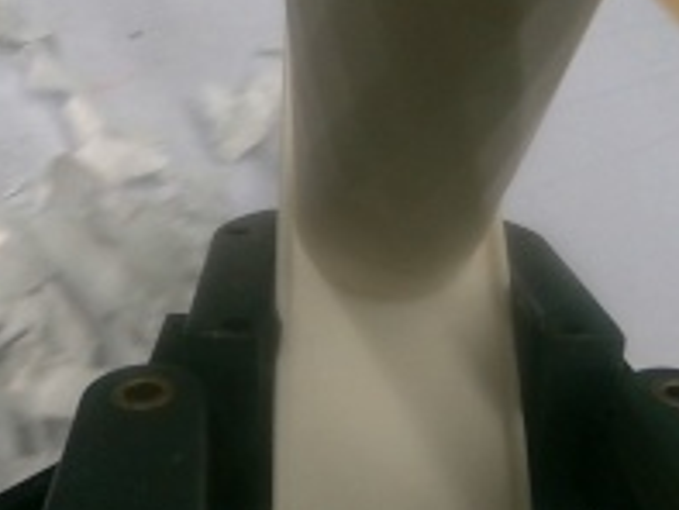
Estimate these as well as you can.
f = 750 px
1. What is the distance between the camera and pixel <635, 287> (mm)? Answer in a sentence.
From where the picture was taken, pixel <635, 287> is about 276 mm away.
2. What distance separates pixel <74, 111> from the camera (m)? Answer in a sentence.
The camera is separated from pixel <74, 111> by 0.23 m.
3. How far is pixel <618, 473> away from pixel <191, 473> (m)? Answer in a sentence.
The actual distance between pixel <618, 473> and pixel <191, 473> is close to 0.04 m.
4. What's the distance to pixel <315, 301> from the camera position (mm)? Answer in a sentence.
Pixel <315, 301> has a depth from the camera of 89 mm.
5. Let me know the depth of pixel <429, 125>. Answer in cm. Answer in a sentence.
The range from the camera to pixel <429, 125> is 7 cm.
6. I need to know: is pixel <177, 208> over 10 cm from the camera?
Yep
